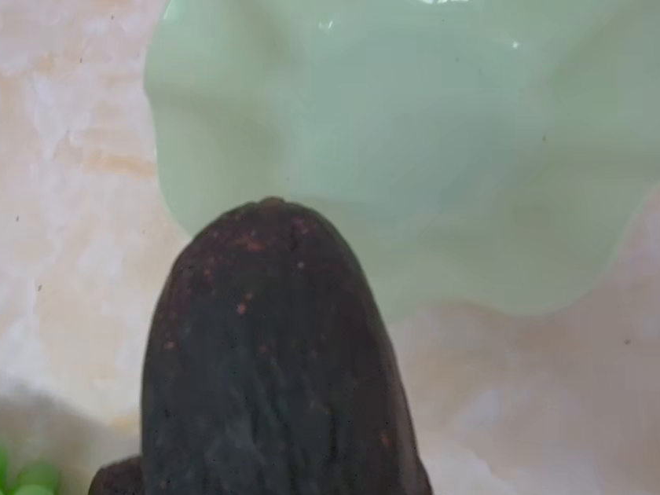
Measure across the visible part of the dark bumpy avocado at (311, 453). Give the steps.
True size ≈ 3.8 cm
Endpoints: (141, 460), (415, 449)
Size in the image = √((415 - 141)² + (460 - 449)²) = 274 px
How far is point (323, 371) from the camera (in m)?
0.072
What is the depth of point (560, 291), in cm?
17.9
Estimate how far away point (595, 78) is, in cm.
22.4
